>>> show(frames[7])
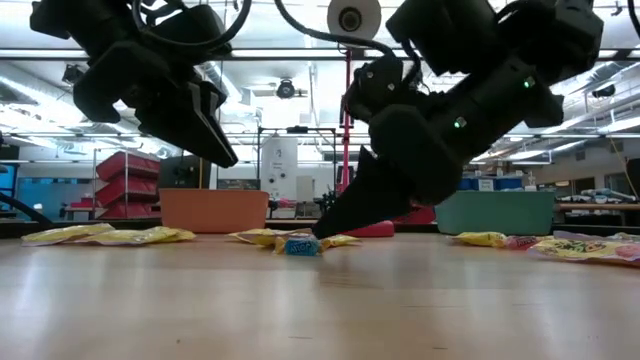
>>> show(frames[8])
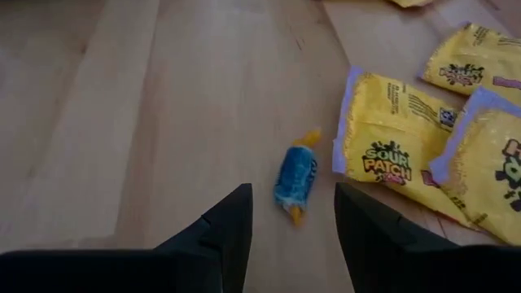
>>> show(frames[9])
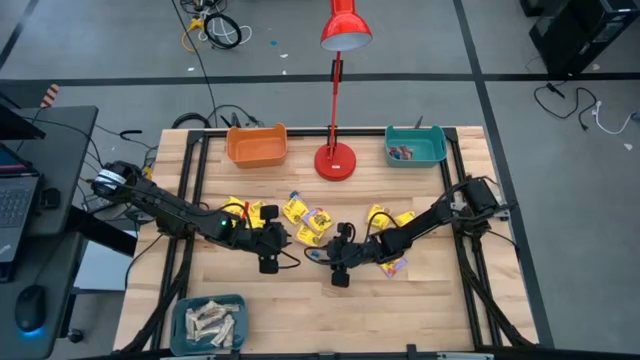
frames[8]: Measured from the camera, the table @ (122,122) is 15 centimeters away.
